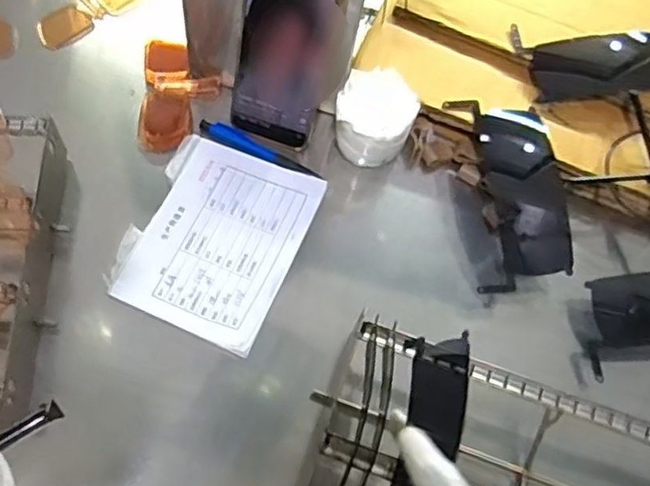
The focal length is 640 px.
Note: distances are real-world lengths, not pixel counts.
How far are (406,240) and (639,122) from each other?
0.22m

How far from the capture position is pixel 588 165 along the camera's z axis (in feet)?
1.95

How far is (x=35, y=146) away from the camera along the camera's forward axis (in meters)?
0.49

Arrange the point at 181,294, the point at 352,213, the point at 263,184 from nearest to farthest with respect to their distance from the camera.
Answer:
1. the point at 181,294
2. the point at 263,184
3. the point at 352,213

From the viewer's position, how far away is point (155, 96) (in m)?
0.61

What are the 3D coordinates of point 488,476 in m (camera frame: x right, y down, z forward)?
(0.131, 0.193, 0.537)

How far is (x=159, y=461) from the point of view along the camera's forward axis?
3.437ft

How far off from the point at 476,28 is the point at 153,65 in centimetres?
31.8

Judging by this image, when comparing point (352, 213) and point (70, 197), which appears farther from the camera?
point (352, 213)

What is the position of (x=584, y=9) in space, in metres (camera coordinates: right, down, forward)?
(0.238, -0.218, 0.651)

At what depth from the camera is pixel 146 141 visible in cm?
59.1

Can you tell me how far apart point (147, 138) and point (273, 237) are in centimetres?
16.0

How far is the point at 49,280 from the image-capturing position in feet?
1.69

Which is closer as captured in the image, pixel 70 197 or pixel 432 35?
pixel 70 197

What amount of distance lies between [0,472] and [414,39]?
0.54m

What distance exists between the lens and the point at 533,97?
620 mm

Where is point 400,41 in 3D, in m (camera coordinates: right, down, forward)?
(0.067, -0.190, 0.630)

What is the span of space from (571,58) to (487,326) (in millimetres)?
374

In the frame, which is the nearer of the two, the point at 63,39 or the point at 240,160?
the point at 240,160

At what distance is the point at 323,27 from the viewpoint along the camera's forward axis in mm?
514

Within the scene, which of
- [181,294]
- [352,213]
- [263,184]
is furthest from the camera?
[352,213]

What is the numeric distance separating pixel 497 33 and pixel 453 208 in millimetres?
173

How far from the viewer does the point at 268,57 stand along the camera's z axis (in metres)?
0.54
